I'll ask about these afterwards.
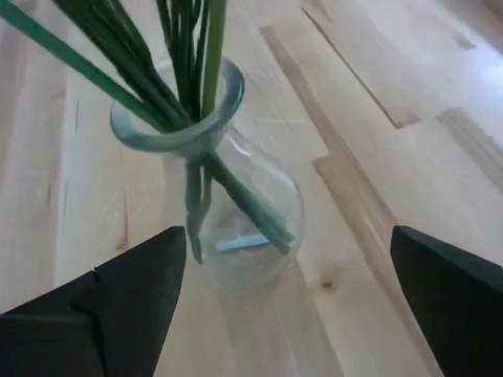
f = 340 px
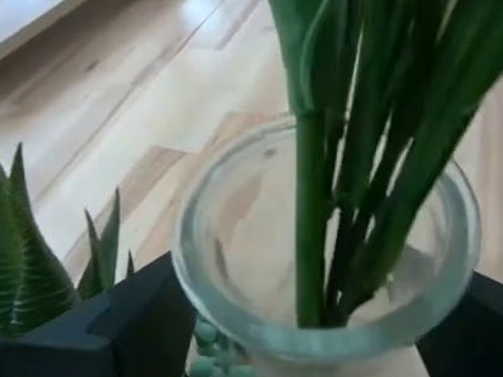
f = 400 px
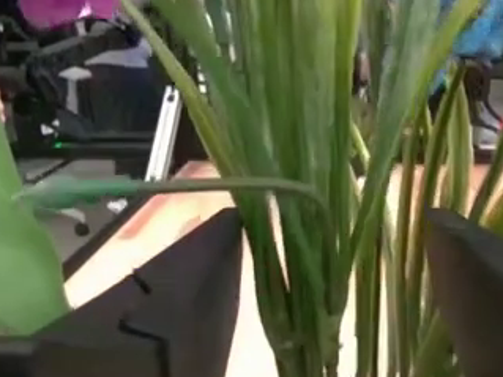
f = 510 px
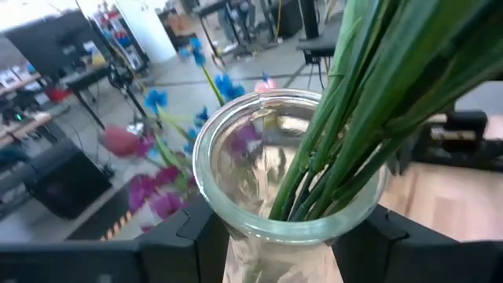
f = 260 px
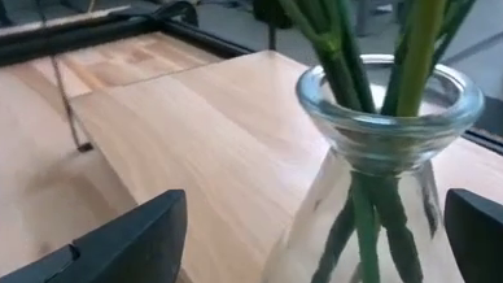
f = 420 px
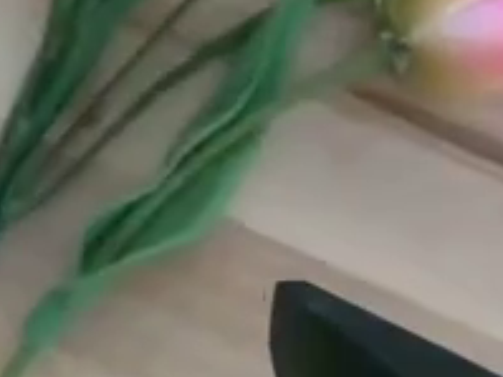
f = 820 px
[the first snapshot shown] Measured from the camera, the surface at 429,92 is 22.0 cm away.
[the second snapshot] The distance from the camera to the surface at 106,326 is 6.1 cm.
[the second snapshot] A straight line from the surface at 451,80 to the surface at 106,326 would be 6.6 cm long.
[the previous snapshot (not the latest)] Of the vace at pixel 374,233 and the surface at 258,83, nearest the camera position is the vace at pixel 374,233.
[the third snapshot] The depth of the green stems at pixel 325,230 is 11.0 cm.
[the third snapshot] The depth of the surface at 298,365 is 12.2 cm.
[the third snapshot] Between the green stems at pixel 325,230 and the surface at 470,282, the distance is 3.5 cm.
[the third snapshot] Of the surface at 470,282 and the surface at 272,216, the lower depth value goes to the surface at 470,282.
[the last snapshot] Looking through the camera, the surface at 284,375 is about 10.4 cm away.
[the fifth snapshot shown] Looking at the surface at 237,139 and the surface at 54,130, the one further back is the surface at 54,130.
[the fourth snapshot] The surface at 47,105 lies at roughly 319.3 cm from the camera.
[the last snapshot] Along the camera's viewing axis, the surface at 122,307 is 19.4 cm out.
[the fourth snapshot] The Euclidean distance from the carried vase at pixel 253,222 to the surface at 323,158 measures 2.5 cm.
